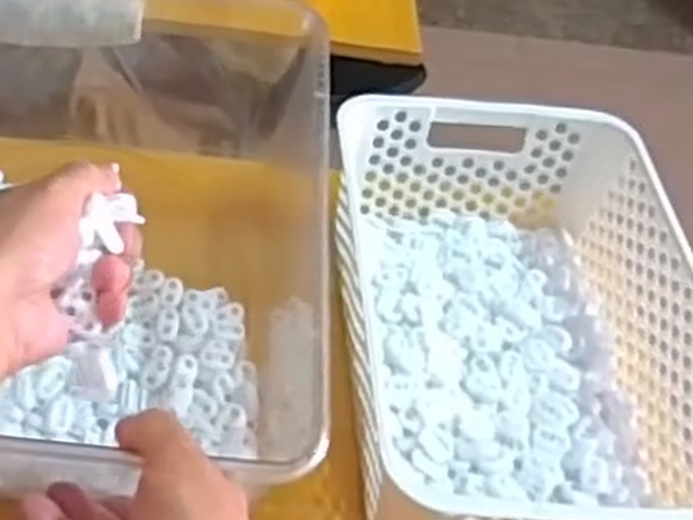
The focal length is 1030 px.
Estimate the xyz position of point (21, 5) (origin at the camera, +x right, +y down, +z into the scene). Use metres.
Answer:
(-0.295, -0.230, 0.884)

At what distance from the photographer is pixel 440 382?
0.64 meters

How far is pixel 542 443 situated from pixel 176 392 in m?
0.22

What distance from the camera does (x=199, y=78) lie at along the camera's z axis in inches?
57.72

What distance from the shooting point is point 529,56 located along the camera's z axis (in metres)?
1.82

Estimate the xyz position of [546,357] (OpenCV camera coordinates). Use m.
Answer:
(0.122, 0.059, 0.675)

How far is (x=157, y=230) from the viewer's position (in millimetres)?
711

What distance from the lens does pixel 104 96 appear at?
1.07 metres

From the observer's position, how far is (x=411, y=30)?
0.97 m

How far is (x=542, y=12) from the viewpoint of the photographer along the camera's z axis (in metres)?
1.96

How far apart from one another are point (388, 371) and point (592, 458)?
12.4cm

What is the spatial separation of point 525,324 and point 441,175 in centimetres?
12.3

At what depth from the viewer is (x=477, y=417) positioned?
2.082ft

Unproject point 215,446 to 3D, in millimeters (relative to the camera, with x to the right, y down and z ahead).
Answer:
(-75, 103, 580)

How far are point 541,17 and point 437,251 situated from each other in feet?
4.41

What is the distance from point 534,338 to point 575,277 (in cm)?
8.0

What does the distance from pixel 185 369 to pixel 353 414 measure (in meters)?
0.10

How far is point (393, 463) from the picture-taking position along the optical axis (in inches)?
23.86
